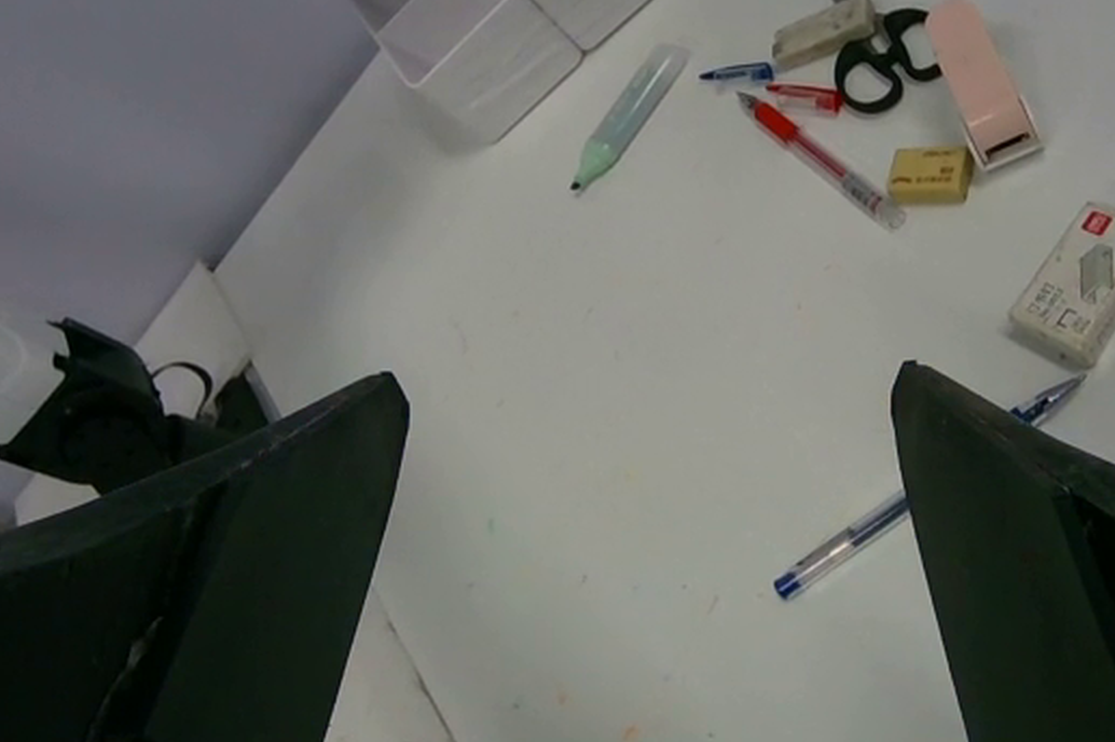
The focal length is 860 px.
Question: what length is the pink eraser located at 1001,132
Answer: Around 69 mm.

Question: Set the gripper width for the pink eraser located at 1001,132: how wide is it?
Answer: Around 22 mm.

Question: depth of the white organiser box located at 464,35
Answer: Around 523 mm.

Question: What distance is there between the small white staple box located at 1083,292 and the pink eraser located at 1001,132?
Answer: Around 74 mm.

